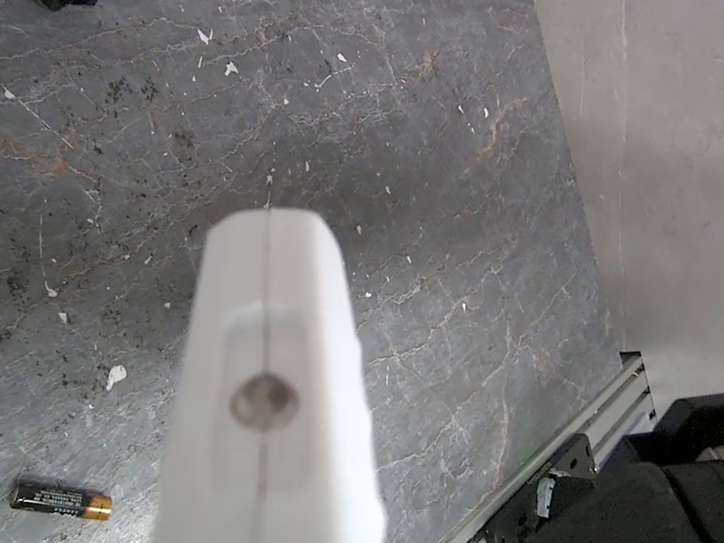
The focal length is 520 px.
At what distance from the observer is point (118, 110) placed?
28.1 centimetres

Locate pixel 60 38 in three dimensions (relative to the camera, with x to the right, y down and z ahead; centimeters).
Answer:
(-16.2, -11.7, 26.2)

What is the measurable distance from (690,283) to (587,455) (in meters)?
0.26

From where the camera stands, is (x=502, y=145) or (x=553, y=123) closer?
(x=502, y=145)

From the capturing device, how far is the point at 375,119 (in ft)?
1.44

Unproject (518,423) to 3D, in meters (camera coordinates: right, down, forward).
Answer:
(0.147, 0.136, 0.523)

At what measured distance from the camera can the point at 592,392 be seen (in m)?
0.64

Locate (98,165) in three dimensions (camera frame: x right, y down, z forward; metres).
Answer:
(-0.144, -0.054, 0.268)

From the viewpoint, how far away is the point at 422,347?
0.44 metres

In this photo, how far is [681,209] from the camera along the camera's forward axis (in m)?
0.69

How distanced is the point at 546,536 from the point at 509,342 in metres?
0.42

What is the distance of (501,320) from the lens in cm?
52.9

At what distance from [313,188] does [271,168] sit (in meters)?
0.04

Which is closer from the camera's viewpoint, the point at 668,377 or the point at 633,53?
the point at 633,53

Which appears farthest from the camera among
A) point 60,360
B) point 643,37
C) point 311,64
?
point 643,37

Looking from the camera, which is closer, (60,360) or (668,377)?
(60,360)

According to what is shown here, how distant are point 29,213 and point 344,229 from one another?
0.709ft

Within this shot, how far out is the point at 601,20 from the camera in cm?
70.9

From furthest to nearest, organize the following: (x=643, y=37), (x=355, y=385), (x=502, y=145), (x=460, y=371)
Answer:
(x=643, y=37) > (x=502, y=145) > (x=460, y=371) > (x=355, y=385)

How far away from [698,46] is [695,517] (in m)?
0.68

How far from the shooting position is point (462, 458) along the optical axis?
453 mm

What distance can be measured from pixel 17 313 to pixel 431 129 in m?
0.38

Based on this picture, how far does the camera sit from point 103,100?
275 millimetres
